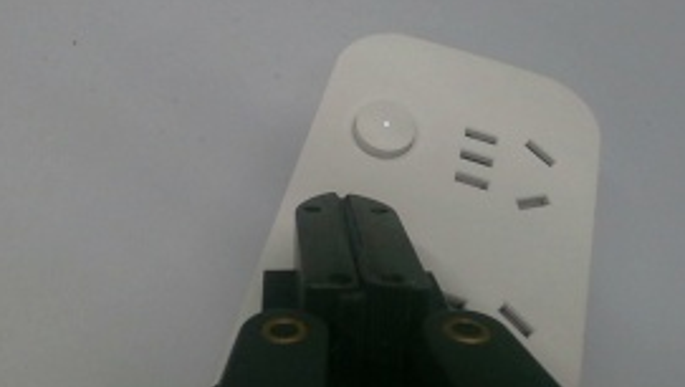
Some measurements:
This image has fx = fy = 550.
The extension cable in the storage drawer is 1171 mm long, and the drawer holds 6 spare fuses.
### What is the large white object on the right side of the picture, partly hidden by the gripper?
It is a white power strip.

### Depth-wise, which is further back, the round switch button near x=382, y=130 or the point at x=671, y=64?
point at x=671, y=64

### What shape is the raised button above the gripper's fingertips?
The button is round.

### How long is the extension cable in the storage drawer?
1171 mm

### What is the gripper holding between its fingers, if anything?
Nothing

